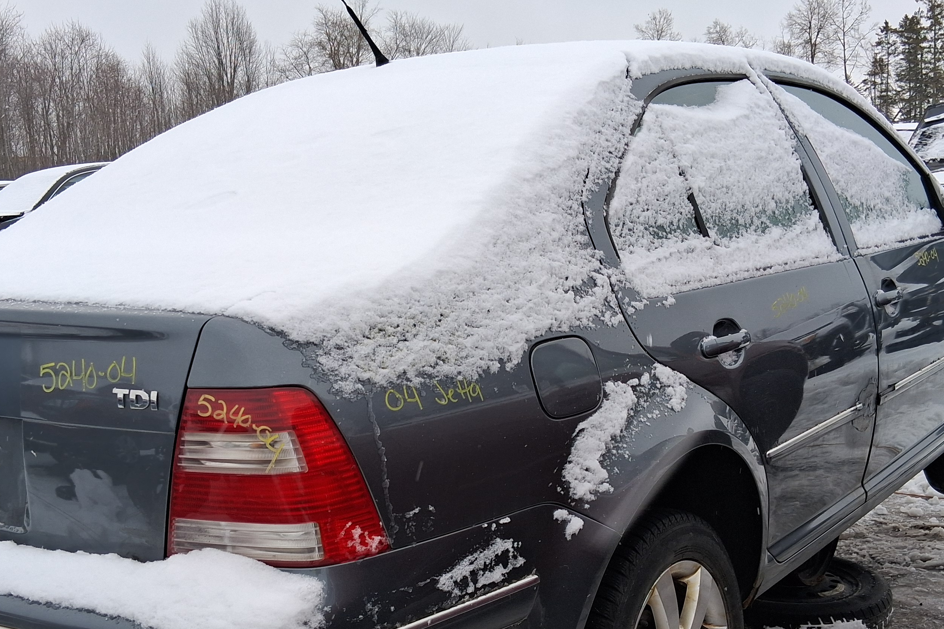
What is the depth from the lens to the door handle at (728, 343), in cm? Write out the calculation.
Opposite edges: (699, 349), (750, 338)
True span parallel to the image plane: about 9.4 cm
Span in the image = sqrt((750 - 699)^2 + (349 - 338)^2) = 52 px
Focal length: about 1150 px
Depth = focal length * true span / span in the image = 1150 * 9.4 / 52 = 207.9 cm
